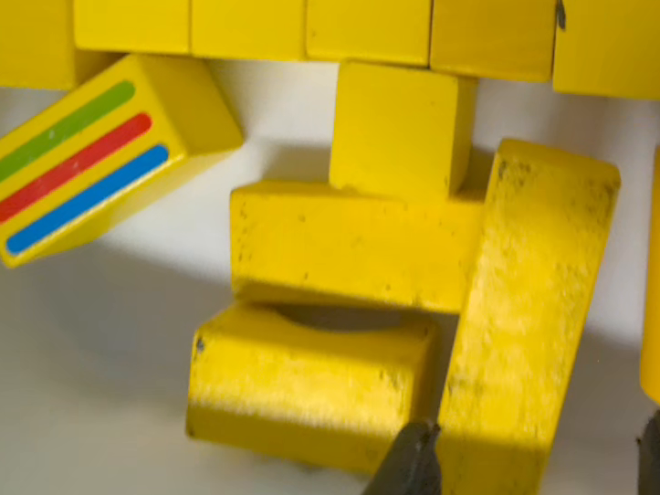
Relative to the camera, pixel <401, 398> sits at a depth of 0.169 m.
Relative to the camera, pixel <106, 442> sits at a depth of 0.206 m.
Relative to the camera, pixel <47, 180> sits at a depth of 0.186 m.
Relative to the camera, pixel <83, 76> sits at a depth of 0.181 m.
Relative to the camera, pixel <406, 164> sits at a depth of 0.155 m.
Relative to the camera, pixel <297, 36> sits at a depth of 0.157 m.
